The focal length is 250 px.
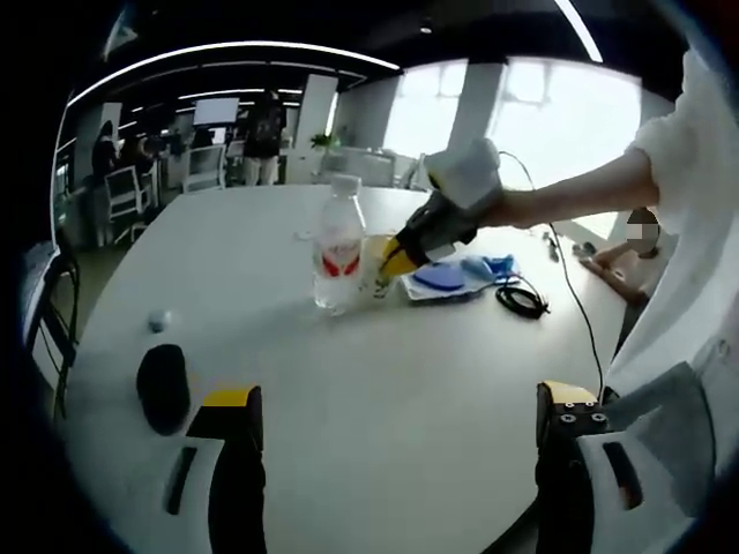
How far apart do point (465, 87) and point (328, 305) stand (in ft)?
11.488

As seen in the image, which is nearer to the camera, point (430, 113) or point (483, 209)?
point (483, 209)

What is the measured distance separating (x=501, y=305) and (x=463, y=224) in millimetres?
240

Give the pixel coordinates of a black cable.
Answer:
(522,300)

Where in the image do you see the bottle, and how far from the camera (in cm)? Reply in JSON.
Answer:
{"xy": [338, 248], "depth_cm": 26.4}

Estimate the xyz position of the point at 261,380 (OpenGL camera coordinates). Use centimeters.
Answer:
(-13.3, -9.7, -21.0)

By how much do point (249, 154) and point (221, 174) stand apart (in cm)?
38.1

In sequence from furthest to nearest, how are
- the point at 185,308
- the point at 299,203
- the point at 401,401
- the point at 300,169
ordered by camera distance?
the point at 300,169 > the point at 299,203 > the point at 185,308 > the point at 401,401

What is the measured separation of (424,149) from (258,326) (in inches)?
154.42

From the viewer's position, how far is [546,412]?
0.078 metres

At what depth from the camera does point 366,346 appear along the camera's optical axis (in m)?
0.285

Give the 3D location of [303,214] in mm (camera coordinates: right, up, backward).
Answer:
(-248, 195, -632)

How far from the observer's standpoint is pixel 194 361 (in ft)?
0.640

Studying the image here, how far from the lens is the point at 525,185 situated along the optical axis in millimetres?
2209

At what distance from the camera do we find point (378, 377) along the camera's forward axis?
25.0 cm

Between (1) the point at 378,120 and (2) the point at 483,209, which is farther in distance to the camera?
(1) the point at 378,120

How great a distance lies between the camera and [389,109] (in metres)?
3.924

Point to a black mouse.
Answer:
[163, 388]

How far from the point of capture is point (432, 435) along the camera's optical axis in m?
0.200

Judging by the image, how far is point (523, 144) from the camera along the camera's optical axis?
209.0 cm
